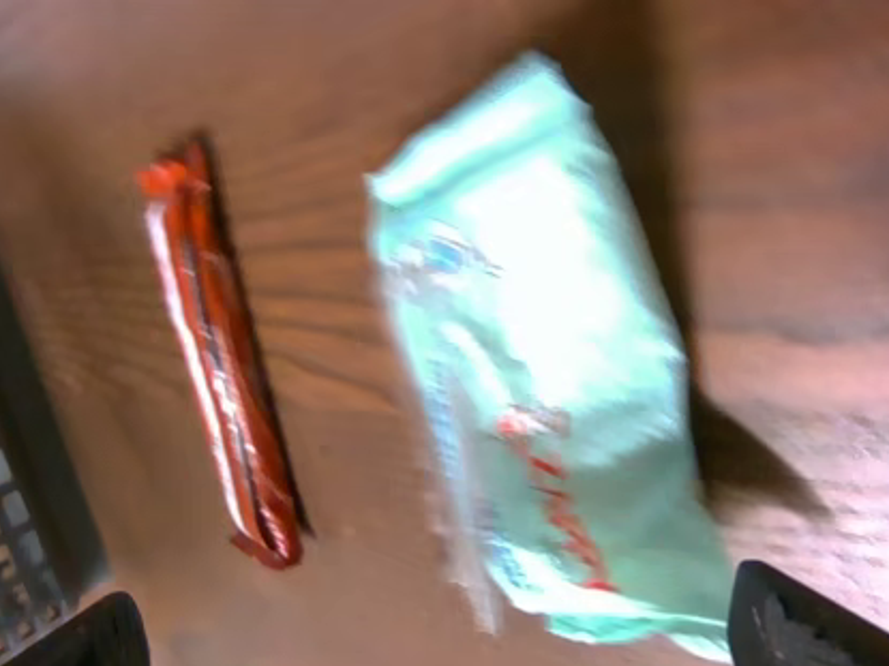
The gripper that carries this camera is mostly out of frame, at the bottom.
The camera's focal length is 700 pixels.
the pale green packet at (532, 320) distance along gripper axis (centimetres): 6.4
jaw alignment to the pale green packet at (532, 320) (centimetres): right: 2.3, up: 2.3
